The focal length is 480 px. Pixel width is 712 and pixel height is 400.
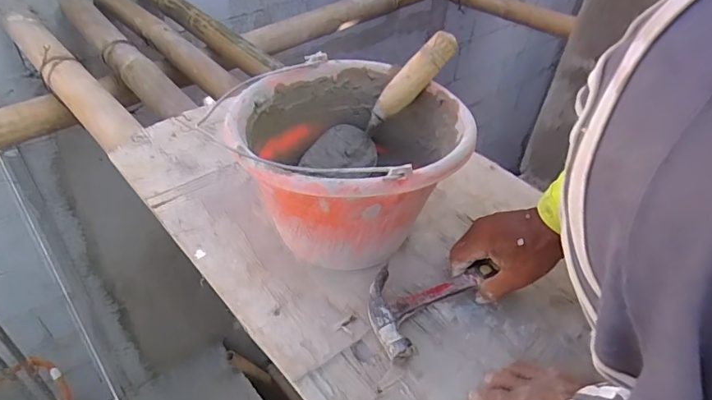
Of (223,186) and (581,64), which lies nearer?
(223,186)

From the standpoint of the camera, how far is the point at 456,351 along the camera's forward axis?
48.5 centimetres

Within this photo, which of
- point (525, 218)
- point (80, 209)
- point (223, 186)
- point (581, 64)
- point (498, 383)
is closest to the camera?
point (498, 383)

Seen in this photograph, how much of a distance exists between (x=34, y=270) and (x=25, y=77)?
26.90 inches

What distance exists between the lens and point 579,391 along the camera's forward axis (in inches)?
16.68

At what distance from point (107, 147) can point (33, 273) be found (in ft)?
3.628

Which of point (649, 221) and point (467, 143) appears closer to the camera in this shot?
point (649, 221)

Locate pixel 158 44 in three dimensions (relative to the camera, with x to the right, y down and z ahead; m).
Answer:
(-0.444, -0.348, 1.046)

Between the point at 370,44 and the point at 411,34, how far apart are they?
0.703 ft

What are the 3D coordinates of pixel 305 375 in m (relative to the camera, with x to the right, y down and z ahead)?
(-0.048, 0.166, 0.443)

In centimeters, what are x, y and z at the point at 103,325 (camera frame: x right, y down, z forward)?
(-103.1, 51.1, 185.0)

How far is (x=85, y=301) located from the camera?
1.723 metres

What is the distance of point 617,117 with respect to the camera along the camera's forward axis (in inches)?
6.05

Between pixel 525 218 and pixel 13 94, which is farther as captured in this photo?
pixel 13 94

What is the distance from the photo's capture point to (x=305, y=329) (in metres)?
0.477

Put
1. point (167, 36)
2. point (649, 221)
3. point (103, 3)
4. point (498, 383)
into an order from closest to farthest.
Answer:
point (649, 221) < point (498, 383) < point (167, 36) < point (103, 3)

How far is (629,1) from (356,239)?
0.518 meters

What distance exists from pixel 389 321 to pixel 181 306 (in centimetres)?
196.3

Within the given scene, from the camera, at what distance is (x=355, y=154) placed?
590mm

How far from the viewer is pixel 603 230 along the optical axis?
0.541ft

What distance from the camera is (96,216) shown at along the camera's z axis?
1605mm

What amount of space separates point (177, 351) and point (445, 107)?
86.12 inches

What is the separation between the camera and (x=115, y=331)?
191.9cm
